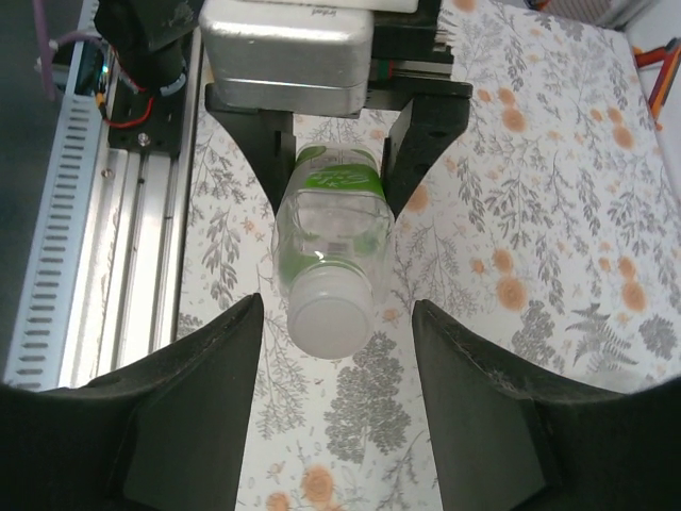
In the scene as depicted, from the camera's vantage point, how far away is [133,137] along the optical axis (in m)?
0.43

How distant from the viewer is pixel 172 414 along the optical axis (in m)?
0.07

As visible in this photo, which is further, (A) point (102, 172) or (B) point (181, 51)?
(B) point (181, 51)

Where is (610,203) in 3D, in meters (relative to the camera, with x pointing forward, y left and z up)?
(0.603, -0.389, 0.073)

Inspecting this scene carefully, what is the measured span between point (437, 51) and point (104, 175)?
1.261 feet

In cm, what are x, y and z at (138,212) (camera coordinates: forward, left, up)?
(42.2, 20.6, 4.2)

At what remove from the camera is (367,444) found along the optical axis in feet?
1.35

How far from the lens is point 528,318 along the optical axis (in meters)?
0.51

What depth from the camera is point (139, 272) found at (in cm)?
40.5

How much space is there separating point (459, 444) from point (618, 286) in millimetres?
582

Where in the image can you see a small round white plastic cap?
[331,313]

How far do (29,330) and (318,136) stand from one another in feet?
1.16

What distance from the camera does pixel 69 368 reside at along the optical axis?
36.4 centimetres

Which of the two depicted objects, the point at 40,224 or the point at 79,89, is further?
the point at 79,89

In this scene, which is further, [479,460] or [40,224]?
[40,224]

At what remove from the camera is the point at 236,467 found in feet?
0.37

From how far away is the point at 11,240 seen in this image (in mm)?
383

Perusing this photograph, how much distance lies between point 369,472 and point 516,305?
0.26m
